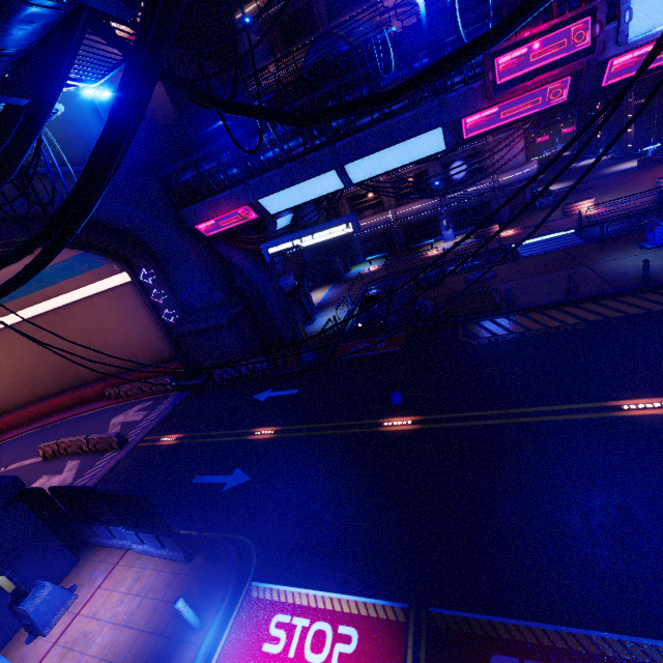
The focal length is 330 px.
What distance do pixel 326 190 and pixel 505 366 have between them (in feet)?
39.7

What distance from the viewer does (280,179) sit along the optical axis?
55.3 feet

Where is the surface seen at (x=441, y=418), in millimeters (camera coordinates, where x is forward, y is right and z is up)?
(12305, 4095, -3211)

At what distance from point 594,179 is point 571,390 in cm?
3775

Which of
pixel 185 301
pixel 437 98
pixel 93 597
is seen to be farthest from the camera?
pixel 185 301

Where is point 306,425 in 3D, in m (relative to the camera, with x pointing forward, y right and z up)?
(14.70, -1.13, -4.16)

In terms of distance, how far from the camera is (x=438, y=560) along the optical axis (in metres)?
8.05

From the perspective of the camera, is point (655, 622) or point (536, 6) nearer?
point (536, 6)

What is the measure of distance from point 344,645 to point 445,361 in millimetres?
11159

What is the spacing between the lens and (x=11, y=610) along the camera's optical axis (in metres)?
9.97

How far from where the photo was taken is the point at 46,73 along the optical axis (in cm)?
325

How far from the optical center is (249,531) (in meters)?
10.7

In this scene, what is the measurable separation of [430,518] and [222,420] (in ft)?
39.5

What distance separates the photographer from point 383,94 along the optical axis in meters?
2.92

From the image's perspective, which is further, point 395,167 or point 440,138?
point 395,167

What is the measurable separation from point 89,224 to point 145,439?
11863mm

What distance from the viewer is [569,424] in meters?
10.2

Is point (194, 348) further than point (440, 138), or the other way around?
point (194, 348)

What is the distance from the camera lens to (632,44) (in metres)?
11.4

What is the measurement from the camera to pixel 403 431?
40.5ft

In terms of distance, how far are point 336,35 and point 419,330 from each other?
19.8 meters

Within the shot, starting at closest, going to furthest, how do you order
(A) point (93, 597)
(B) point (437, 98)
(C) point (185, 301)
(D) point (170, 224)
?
(A) point (93, 597)
(B) point (437, 98)
(D) point (170, 224)
(C) point (185, 301)

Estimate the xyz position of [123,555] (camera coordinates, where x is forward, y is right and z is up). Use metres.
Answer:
(11.27, -7.06, -7.63)
